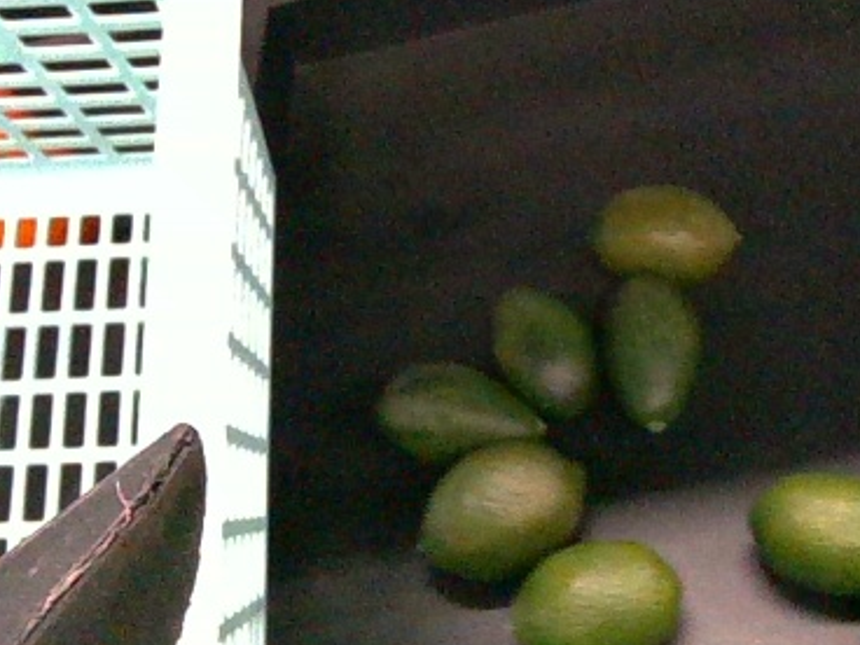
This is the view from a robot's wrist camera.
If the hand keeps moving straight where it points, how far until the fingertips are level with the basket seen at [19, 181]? around 28.9 cm
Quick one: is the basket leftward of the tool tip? yes
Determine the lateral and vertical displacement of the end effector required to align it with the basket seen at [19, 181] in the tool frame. 22.3 cm to the left; 10.4 cm down
